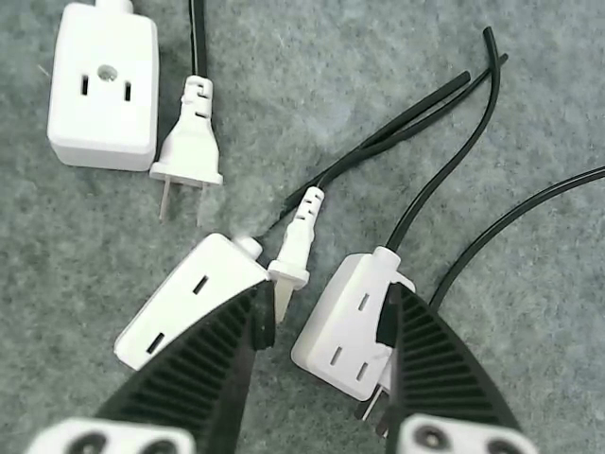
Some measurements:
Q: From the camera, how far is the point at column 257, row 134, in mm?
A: Close to 166 mm.
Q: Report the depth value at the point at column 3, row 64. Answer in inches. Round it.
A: The camera is 5 in from the point at column 3, row 64.
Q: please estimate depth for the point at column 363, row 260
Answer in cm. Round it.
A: The camera is 16 cm from the point at column 363, row 260.
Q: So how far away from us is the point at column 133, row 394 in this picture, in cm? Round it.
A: Looks like 8 cm.
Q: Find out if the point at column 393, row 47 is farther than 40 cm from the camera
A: No.
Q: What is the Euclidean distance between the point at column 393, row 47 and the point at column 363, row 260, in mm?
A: Roughly 101 mm in a straight line.
